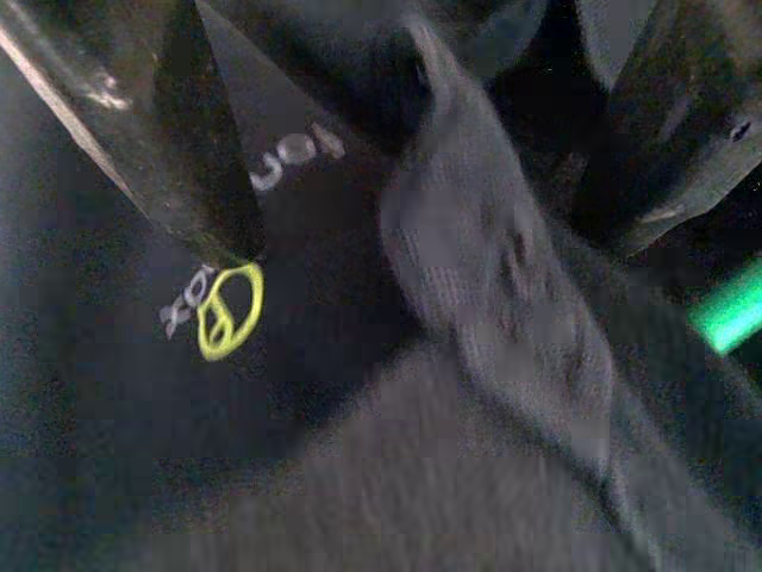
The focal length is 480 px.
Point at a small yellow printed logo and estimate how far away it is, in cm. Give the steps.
Location: (218, 342)
Endpoints: (202, 355), (258, 266)
Apparent span = √((258 - 202)² + (355 - 266)²) = 105 px
Actual span ≈ 2.4 cm
Depth = focal length · actual span / apparent span = 480 · 2.4 / 105 = 11.0 cm
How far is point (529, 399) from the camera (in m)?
0.06
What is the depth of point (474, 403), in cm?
6.3
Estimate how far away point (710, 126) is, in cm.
6.2
